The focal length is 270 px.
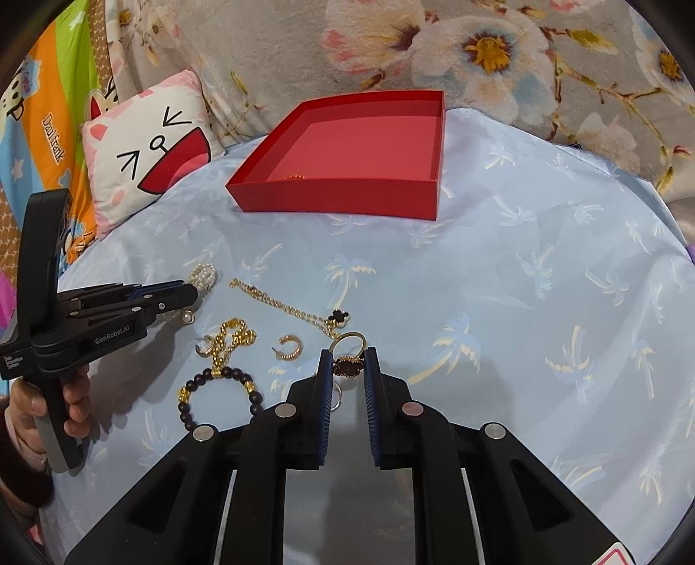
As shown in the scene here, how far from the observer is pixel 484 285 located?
0.588ft

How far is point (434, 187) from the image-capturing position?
0.208 m

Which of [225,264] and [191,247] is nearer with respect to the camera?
[225,264]

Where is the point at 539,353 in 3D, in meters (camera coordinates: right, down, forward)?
(0.120, 0.039, 0.136)

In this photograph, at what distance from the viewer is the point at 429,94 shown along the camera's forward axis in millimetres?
313

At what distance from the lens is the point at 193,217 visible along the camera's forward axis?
13.73 inches

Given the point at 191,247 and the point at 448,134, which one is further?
the point at 448,134

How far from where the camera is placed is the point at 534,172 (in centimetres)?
23.5

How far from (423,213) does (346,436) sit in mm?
199

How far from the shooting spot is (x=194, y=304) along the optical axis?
0.218m

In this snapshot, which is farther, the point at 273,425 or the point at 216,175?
the point at 216,175

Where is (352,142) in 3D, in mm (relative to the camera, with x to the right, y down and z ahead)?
(6, -217, 348)

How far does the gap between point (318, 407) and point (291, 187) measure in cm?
23.5

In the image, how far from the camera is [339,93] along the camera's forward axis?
0.389 m

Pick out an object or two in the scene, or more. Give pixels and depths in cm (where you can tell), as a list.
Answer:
- gold ring [346, 354]
- blue cloth [521, 283]: 17.3 cm

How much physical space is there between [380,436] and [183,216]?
43.6 centimetres

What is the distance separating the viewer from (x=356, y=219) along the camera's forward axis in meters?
0.260

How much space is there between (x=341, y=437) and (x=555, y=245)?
227 millimetres
